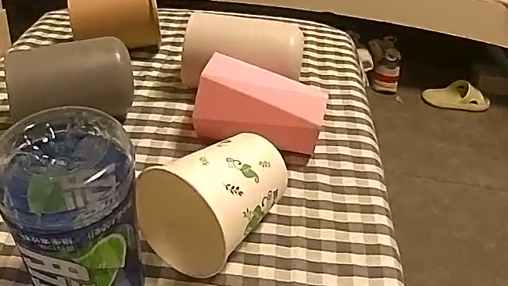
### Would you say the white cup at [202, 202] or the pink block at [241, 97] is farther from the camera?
the pink block

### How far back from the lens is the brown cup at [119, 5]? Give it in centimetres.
44.5 centimetres

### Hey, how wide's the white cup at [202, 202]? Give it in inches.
2.4 inches

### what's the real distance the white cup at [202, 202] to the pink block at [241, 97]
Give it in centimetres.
12.7 centimetres

